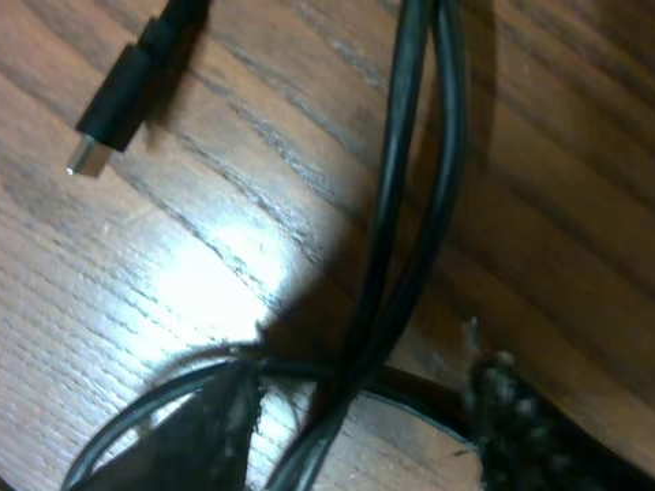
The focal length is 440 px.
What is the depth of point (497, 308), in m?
0.092
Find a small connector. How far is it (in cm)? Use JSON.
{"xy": [142, 79], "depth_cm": 8.2}
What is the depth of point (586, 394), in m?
0.094
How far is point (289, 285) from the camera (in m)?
0.096
